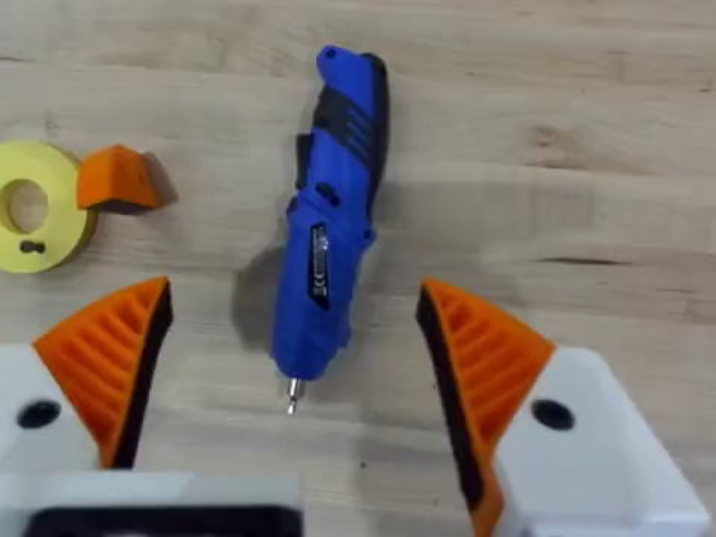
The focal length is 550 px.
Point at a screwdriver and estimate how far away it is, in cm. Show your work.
Location: (325, 224)
Edge pixels: (307, 381), (355, 52)
Apparent size = sqrt((355 - 307)^2 + (381 - 52)^2) = 332 px
Actual size ≈ 20.1 cm
Depth = focal length * actual size / apparent size = 550 * 20.1 / 332 = 33.3 cm
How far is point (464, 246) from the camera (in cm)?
36.1
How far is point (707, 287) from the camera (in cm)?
35.3
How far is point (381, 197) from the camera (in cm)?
36.3
